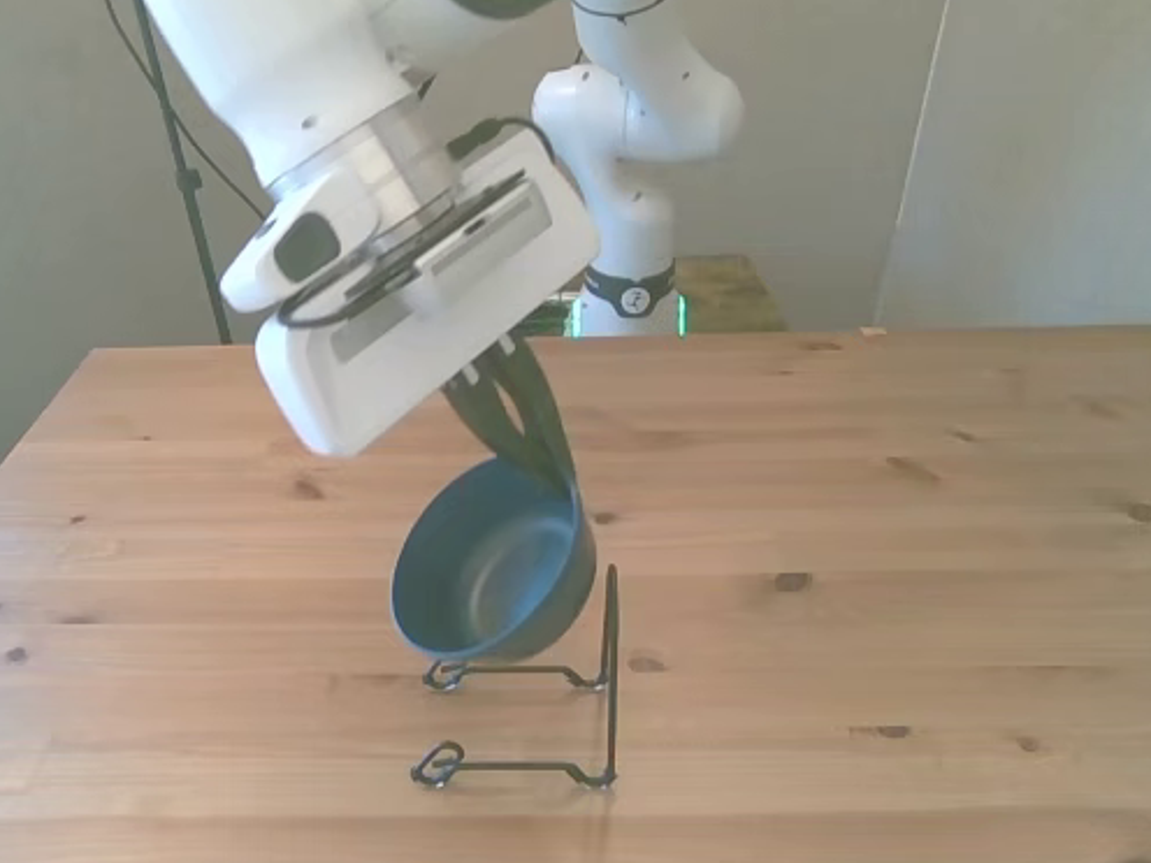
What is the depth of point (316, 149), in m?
0.405
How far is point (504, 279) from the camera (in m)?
0.474
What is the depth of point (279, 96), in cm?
40.0
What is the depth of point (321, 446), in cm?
42.7
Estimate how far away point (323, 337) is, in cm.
42.4
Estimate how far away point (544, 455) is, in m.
0.495
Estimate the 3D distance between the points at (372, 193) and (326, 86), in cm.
5.0
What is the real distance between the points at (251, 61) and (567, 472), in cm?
25.9
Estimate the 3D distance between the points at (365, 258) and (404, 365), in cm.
5.5
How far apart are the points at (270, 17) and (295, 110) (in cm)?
3.8
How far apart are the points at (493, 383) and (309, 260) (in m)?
0.121
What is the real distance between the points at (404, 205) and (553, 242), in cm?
10.1
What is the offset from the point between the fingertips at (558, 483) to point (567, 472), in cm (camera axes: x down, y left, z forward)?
-0.7, -0.4, -1.0
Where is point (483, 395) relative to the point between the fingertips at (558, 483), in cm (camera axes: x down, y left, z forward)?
-4.9, 4.1, -3.7
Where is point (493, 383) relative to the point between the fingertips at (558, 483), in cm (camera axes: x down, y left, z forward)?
-5.5, 3.6, -3.5
